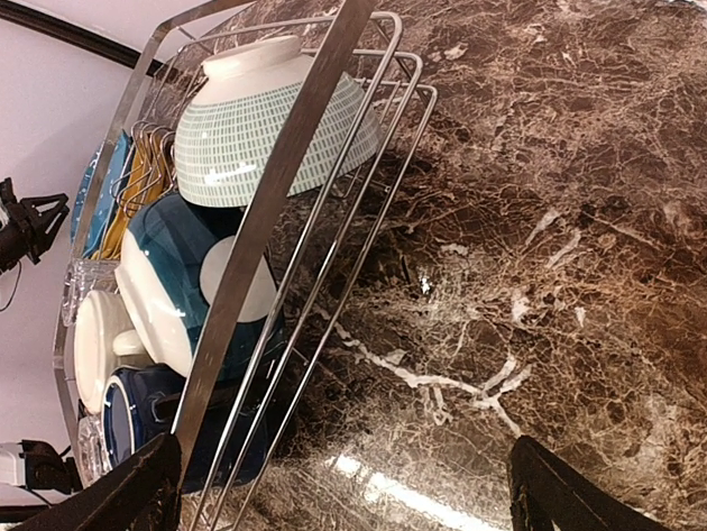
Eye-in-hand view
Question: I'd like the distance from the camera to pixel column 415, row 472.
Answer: About 19.1 centimetres

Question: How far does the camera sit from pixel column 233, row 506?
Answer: About 27.9 centimetres

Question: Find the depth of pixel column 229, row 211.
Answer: About 17.6 centimetres

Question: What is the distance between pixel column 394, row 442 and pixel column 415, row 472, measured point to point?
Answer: About 2.1 centimetres

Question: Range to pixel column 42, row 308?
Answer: About 57.3 centimetres

